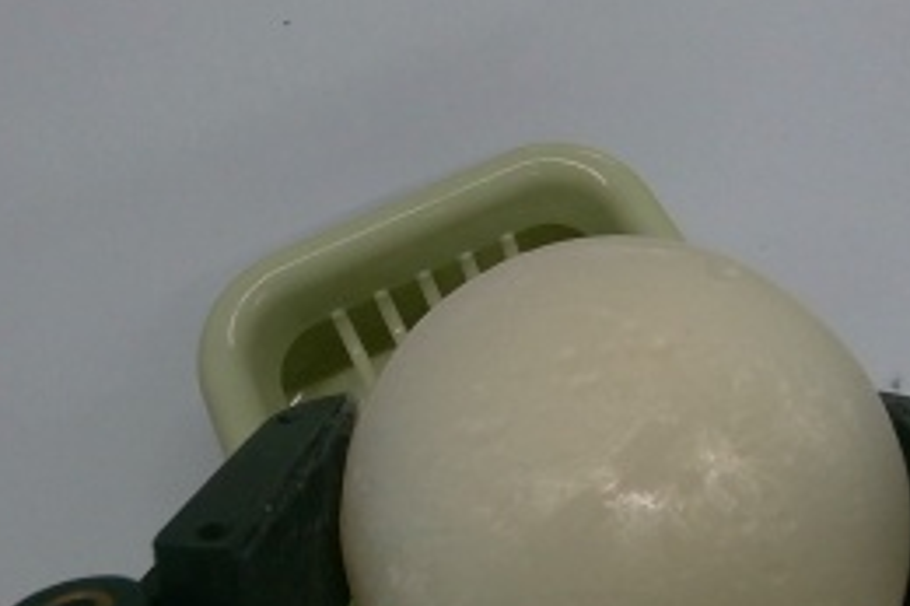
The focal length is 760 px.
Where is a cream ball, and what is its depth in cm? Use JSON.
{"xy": [628, 520], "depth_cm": 7.2}
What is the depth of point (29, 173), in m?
0.18
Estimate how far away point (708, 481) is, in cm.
7.3
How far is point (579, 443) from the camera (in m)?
0.07
